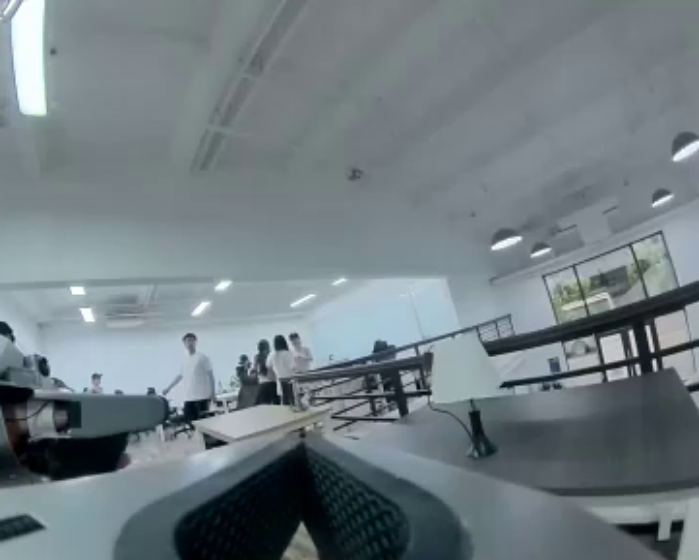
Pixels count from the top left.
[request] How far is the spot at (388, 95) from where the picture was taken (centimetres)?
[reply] Around 322.8 centimetres.
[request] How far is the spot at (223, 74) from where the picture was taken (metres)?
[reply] Around 2.129 metres.
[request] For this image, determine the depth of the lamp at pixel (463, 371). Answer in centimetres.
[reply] About 81.8 centimetres.
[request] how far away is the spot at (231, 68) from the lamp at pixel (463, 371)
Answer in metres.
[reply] Roughly 2.769 metres.
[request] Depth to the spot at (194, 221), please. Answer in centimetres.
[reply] That's 305.6 centimetres.
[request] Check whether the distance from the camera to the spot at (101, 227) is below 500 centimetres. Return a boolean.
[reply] true
